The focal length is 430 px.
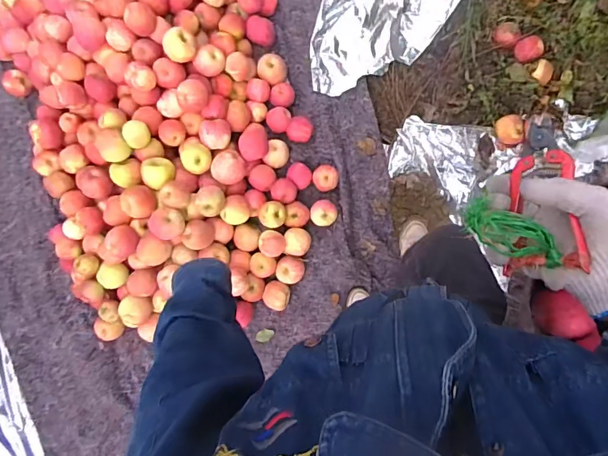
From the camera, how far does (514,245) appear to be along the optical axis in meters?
0.377

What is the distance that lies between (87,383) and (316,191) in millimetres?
988

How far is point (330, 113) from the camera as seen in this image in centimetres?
131.9

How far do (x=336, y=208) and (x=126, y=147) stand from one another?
631 mm

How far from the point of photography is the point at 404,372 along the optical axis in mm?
276

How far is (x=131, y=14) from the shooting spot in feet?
3.794

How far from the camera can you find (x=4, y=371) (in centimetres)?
141.2

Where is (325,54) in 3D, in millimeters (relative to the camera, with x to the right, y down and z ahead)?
(66, -539, 1331)

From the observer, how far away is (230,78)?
124.4cm

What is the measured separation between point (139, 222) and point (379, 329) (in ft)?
3.663

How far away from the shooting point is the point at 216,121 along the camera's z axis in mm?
1192

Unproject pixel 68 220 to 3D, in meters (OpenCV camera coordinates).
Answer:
(-0.702, -0.022, 1.316)

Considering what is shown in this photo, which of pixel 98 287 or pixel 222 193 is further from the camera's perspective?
pixel 98 287

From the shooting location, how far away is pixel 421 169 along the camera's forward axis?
1288 mm

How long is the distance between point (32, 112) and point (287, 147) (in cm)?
88.0

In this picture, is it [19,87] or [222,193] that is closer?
[222,193]

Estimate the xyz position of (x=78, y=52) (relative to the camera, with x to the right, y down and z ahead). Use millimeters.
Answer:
(-640, -498, 1247)

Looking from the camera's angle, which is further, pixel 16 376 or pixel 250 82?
pixel 16 376

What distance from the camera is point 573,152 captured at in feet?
4.017

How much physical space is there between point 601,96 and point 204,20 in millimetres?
1180

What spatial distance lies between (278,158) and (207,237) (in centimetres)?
31.2
